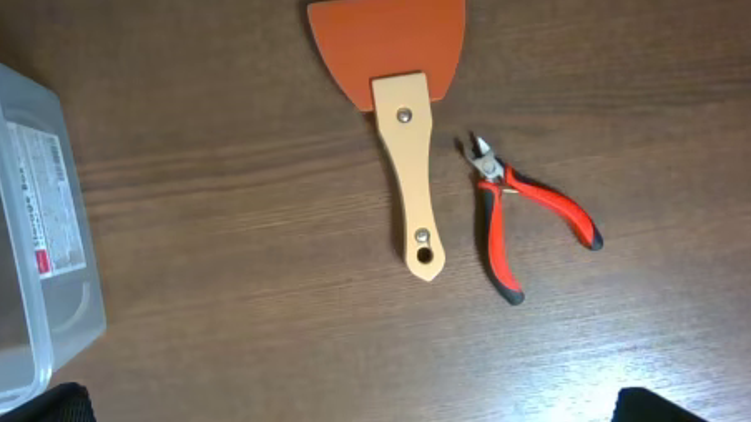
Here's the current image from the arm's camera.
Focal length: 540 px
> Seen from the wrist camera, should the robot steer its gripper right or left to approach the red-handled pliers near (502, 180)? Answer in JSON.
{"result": "right"}
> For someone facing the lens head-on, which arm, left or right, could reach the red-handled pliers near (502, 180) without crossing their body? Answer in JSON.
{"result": "left"}
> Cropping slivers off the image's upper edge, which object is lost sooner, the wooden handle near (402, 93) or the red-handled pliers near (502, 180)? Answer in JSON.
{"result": "the wooden handle"}
